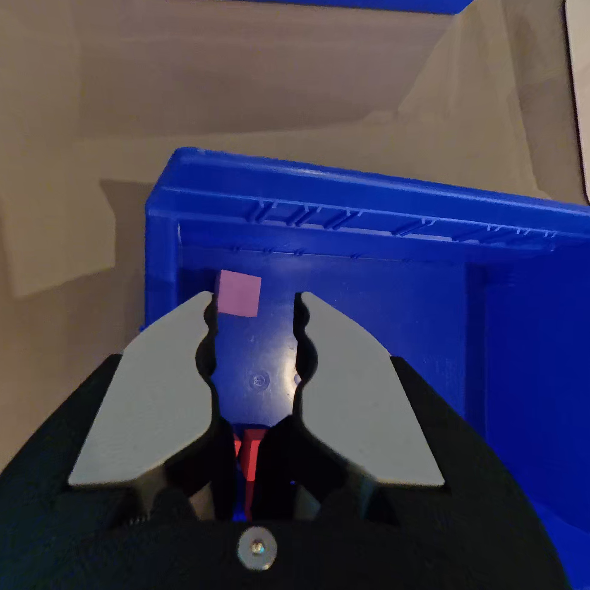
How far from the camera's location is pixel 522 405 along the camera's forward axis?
28.6cm

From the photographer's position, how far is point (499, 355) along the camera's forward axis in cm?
30.2

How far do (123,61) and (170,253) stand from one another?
5.65 inches

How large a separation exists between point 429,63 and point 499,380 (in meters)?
0.272

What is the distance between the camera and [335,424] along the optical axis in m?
0.074

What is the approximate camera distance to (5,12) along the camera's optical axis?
0.190m

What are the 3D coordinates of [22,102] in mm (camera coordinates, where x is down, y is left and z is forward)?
(-114, 164, 190)

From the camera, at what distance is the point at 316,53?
269 mm

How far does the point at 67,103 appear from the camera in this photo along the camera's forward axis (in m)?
0.199

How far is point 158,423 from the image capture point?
0.069m

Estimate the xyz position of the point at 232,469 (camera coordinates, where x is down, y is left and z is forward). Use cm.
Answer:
(11.4, 4.2, 20.4)

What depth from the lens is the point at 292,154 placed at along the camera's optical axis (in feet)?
0.838

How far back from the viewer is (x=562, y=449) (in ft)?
0.856

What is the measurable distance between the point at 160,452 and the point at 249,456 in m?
0.154

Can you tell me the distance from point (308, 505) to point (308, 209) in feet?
0.558

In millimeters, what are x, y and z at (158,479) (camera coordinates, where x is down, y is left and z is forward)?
(36, 27, 59)

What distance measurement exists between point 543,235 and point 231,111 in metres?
0.221

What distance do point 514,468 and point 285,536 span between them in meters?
0.318
